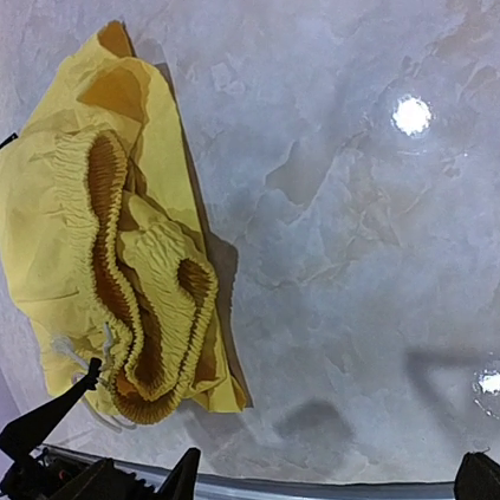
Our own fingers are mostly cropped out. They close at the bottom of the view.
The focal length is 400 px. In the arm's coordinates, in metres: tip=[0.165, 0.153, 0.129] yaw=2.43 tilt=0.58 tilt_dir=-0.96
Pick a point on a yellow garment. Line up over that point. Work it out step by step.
Yellow garment: at (101, 239)
Going straight down, the gripper lands at: (420, 321)
Error right in the picture: about -0.201 m
Error up in the picture: about 0.033 m
Picture right, in the arm's axes = (cos(yaw), sin(yaw)) = (cos(2.43), sin(2.43)) = (-0.757, 0.653)
Picture up, in the arm's axes = (-sin(yaw), cos(yaw)) = (-0.653, -0.757)
Move = error right * picture right + error up * picture up = -0.201 * (-0.757, 0.653) + 0.033 * (-0.653, -0.757) = (0.131, -0.156) m
Goal = tip + move = (0.165, 0.153) + (0.131, -0.156) = (0.296, -0.003) m
Distance to move = sqrt(0.131^2 + (-0.156)^2) = 0.204 m
Lined up before the move (within 0.02 m)? 0.204 >= 0.02, so no
